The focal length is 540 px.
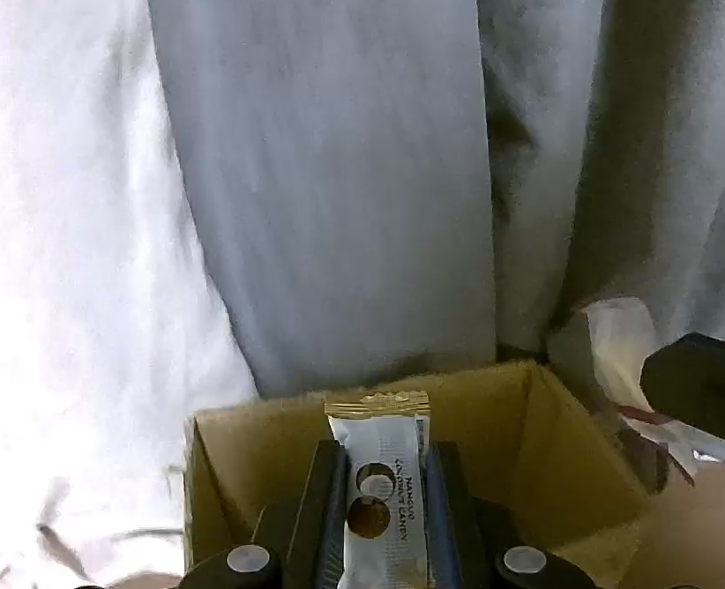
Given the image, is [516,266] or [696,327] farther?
[696,327]

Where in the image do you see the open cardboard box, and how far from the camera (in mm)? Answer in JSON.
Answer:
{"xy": [578, 471], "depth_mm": 306}

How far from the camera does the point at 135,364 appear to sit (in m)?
0.27

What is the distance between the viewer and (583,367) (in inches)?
13.12

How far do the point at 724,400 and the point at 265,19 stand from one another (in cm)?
24.0

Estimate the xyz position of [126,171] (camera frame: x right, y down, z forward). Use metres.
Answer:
(-0.110, -0.058, 0.233)

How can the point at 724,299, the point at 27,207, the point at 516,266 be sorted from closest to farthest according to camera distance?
the point at 27,207 → the point at 516,266 → the point at 724,299

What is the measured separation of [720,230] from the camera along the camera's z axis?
34.9 cm

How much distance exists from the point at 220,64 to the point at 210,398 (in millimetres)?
189

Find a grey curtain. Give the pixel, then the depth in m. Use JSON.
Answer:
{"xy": [322, 74], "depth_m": 0.236}

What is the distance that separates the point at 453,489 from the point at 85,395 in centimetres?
22.2

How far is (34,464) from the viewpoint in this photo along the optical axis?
0.32 meters

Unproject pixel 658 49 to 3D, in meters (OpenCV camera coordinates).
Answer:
(0.152, -0.130, 0.232)

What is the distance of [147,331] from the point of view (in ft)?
0.86

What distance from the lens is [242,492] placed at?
345mm

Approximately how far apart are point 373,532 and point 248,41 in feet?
0.74

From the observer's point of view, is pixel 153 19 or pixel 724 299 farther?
pixel 724 299

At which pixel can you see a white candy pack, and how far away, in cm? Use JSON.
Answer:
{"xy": [388, 519], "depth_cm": 11.7}

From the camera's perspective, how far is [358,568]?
11.3 cm

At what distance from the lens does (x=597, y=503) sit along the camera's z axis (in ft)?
0.93
